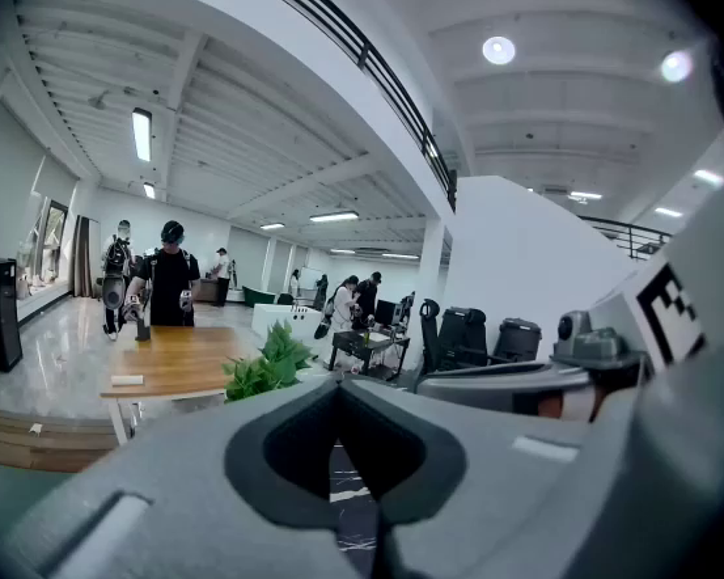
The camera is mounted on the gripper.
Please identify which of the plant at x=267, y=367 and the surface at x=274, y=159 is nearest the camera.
Looks like the plant at x=267, y=367.
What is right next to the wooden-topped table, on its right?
A green leafy plant
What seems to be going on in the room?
People working with equipment at tables
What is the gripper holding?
The gripper doesn't appear to be holding anything.
